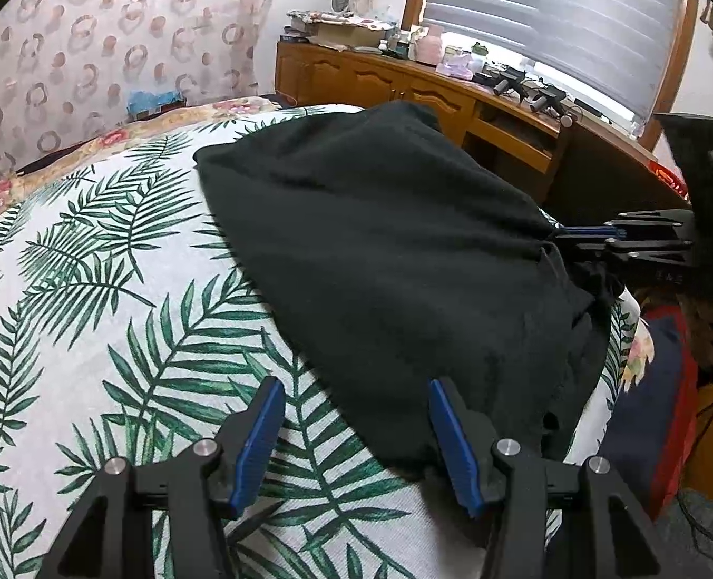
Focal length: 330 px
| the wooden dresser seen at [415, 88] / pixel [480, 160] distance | 0.445 m |
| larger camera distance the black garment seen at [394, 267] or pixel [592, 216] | Pixel [592, 216] |
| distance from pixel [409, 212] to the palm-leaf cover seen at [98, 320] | 0.211 m |
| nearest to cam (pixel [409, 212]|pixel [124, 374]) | Pixel [124, 374] |
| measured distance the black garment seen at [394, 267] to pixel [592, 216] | 0.788 m |
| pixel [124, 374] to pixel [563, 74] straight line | 1.790 m |
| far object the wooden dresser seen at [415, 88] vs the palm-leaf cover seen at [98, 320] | The wooden dresser |
